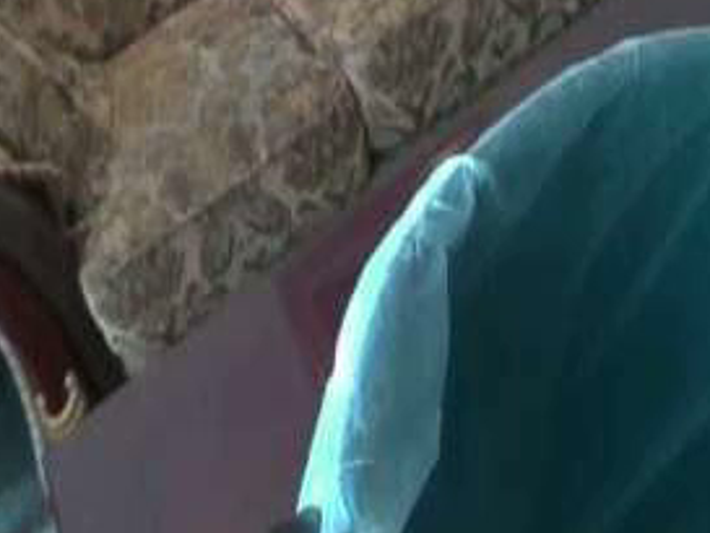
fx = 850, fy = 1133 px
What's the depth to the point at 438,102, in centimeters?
153.8
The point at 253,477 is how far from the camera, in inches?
34.6
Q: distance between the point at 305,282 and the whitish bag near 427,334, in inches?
34.2
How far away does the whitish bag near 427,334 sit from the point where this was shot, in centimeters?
18.2
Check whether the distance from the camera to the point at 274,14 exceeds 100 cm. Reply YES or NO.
YES
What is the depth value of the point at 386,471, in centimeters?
17.5
